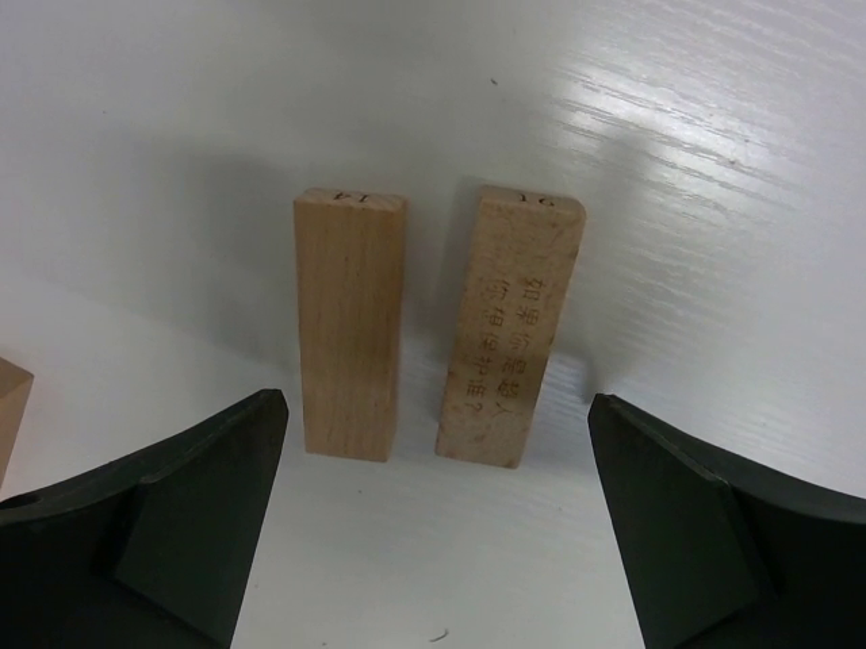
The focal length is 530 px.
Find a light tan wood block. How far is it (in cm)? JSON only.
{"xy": [528, 235], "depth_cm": 12.0}
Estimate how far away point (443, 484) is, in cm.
17.4
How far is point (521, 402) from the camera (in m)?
0.142
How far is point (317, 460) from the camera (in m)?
0.174
